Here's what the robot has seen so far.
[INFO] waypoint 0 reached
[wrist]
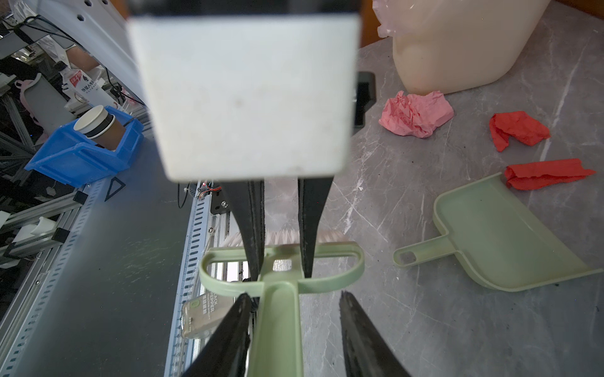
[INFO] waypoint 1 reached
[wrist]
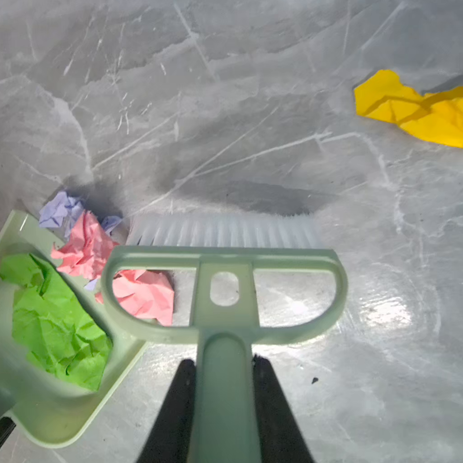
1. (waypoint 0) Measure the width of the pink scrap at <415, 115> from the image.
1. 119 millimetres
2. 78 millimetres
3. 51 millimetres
2.
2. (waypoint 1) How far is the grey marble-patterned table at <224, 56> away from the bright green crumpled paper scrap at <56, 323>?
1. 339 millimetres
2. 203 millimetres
2.
